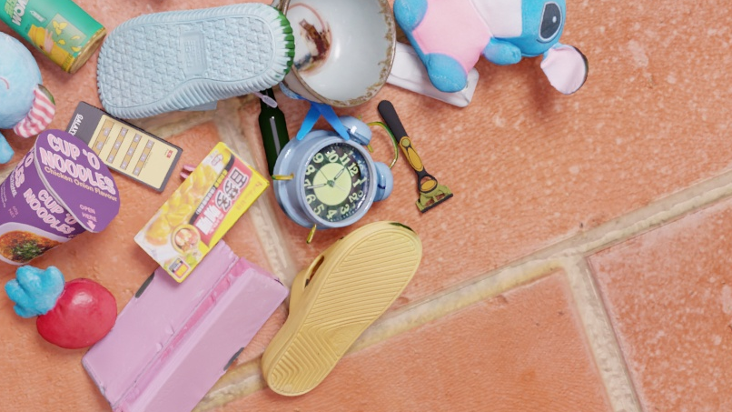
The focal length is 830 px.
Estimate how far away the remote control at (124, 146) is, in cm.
97.7
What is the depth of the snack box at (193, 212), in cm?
95.3
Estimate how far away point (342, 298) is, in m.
0.93
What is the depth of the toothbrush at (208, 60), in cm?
96.0
